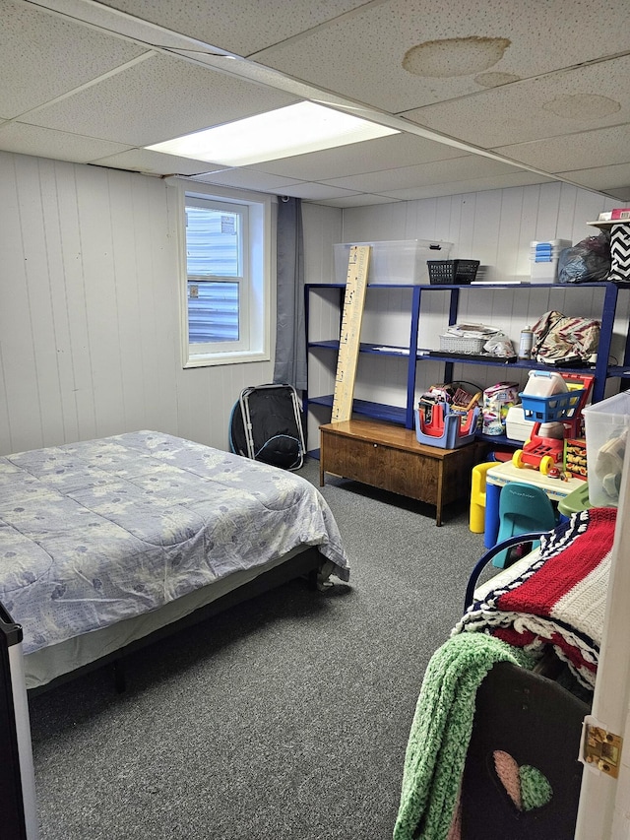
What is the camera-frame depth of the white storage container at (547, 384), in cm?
307.8
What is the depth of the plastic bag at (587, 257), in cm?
321.9
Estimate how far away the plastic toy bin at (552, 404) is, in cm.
308.0
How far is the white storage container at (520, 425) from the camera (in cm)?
361.9
